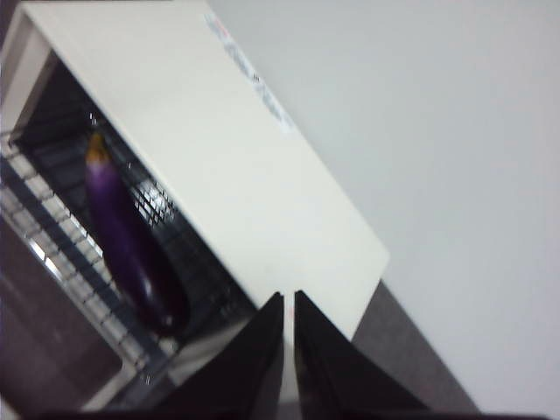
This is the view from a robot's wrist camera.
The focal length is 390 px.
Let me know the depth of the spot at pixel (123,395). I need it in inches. It's 15.3 inches away.
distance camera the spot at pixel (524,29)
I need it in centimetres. The depth is 53.3 centimetres.
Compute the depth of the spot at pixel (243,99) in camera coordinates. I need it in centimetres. 38.5 centimetres from the camera.
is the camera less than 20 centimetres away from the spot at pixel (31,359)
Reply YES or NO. NO
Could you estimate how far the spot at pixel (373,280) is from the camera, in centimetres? The depth is 40.6 centimetres.
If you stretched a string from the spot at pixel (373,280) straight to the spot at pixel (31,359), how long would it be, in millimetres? That's roughly 327 millimetres.
